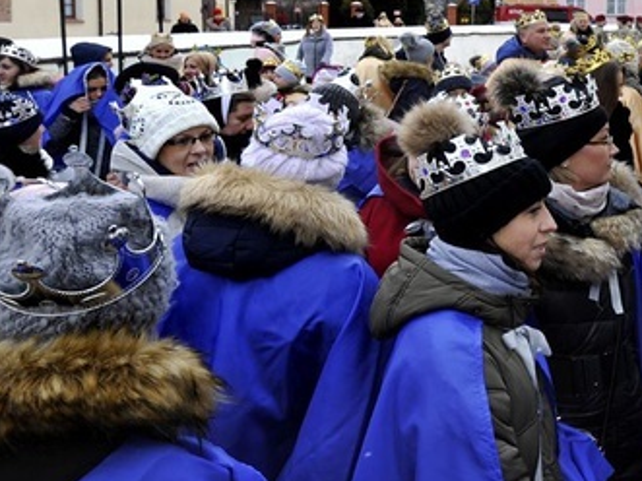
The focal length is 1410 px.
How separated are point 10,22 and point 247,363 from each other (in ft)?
113

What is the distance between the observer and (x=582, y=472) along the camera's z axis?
11.5 feet

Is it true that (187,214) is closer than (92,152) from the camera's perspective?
Yes

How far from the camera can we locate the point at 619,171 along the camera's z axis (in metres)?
4.78

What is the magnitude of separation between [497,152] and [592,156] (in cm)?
118

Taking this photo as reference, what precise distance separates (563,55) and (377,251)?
5.89 meters

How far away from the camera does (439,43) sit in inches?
621

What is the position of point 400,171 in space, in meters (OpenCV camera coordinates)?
(0.29, -0.25, 5.13)

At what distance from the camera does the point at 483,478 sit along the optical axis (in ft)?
9.90

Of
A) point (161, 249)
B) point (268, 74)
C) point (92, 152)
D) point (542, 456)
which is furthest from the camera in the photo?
point (268, 74)

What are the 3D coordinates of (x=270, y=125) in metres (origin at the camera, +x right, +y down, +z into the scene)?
(-0.17, -0.40, 4.94)

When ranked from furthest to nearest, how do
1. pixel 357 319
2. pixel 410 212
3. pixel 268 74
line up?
pixel 268 74, pixel 410 212, pixel 357 319

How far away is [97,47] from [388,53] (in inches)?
99.9

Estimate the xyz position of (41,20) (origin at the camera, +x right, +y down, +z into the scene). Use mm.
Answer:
(-7441, -5887, 38575)

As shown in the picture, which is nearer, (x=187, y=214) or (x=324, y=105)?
(x=187, y=214)

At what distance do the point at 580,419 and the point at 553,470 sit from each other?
88 centimetres

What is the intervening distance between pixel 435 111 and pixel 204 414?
1.70 metres

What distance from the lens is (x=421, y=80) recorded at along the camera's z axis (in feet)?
28.5

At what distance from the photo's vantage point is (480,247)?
3418 millimetres

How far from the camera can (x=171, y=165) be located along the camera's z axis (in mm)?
5541

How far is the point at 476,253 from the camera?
3.37 m

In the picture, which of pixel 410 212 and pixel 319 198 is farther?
pixel 410 212

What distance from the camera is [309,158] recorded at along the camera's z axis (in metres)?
4.86
